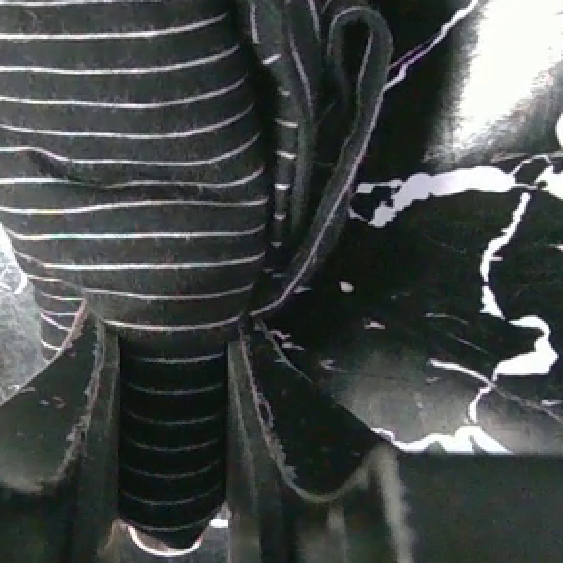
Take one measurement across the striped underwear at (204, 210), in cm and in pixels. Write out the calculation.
Real span ≈ 5.7 cm
Endpoints: (32, 278), (367, 147)
Span in pixels = √((367 − 32)² + (278 − 147)²) = 360 px
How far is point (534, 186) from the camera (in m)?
0.116
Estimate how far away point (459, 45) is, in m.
0.116
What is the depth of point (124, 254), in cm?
11.3
